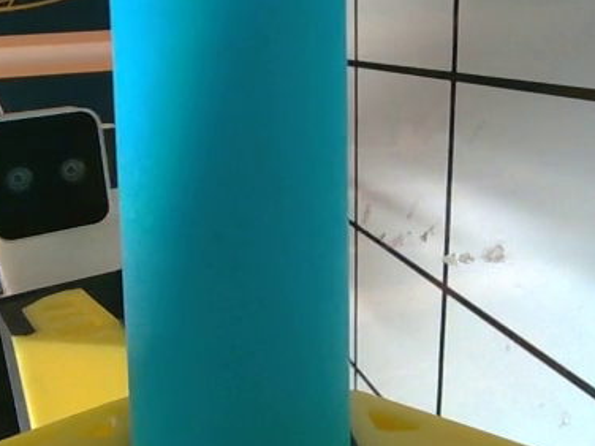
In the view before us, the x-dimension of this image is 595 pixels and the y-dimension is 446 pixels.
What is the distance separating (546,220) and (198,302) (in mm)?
202

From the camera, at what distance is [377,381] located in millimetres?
401

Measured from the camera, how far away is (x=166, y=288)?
0.206 ft

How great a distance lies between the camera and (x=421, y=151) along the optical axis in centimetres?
31.3

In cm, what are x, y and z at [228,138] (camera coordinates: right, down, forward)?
(-0.7, -0.8, 6.0)

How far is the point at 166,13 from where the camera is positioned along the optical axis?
60mm

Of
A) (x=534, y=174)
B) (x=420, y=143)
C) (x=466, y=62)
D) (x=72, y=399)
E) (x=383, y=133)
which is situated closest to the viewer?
(x=72, y=399)

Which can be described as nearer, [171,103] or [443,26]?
[171,103]

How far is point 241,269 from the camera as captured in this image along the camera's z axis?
6.2cm

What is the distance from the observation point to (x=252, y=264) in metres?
0.062

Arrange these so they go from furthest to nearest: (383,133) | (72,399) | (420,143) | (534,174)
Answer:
(383,133), (420,143), (534,174), (72,399)

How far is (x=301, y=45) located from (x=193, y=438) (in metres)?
0.041

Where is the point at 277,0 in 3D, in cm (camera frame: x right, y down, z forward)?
(-0.2, -2.2, 6.0)

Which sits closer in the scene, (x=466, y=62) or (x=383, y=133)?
(x=466, y=62)

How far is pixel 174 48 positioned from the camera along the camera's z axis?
0.060m

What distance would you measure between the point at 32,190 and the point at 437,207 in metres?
0.186

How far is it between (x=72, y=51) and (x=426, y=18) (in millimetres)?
461

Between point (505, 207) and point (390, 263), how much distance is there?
0.112 metres

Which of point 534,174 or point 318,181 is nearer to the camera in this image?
point 318,181

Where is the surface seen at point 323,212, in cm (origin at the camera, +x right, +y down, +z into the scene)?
(0.3, -0.1, 6.5)

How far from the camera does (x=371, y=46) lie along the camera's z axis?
1.141 feet

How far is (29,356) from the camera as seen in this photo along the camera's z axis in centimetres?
14.5

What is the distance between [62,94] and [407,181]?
1.480 feet
